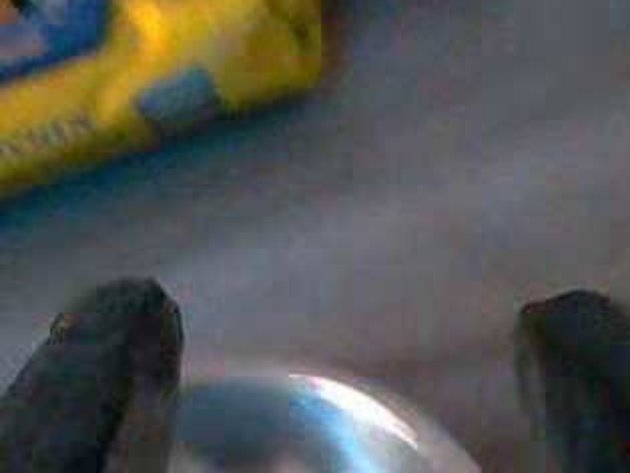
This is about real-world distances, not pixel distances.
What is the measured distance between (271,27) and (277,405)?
17.4cm

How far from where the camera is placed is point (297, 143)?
32.0cm

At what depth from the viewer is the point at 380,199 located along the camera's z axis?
26.8 cm

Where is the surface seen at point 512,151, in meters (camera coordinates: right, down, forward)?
(0.063, -0.027, 0.263)

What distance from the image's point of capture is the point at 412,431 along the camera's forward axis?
162 millimetres

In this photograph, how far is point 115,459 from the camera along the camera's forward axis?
0.216 ft

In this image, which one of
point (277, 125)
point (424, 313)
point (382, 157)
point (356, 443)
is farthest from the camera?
point (277, 125)

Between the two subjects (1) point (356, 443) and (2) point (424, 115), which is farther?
(2) point (424, 115)

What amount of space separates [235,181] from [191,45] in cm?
5.5

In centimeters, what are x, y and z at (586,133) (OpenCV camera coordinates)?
(8.4, -3.2, 25.5)

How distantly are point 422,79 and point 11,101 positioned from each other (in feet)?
0.554

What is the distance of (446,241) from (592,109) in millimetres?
71

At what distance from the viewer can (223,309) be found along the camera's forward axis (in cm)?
25.2

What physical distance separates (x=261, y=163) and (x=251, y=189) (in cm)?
1.8

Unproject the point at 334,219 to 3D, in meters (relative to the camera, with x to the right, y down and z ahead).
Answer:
(0.006, -0.005, 0.269)

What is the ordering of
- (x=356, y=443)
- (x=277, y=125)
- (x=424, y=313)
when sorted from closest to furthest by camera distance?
(x=356, y=443) < (x=424, y=313) < (x=277, y=125)

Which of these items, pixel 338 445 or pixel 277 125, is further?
pixel 277 125

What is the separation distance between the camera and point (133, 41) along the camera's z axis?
0.332m

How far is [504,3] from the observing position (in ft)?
1.154

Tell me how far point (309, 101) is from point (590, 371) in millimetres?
276

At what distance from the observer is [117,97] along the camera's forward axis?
322 millimetres

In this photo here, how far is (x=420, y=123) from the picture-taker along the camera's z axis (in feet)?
0.975

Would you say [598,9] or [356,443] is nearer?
[356,443]
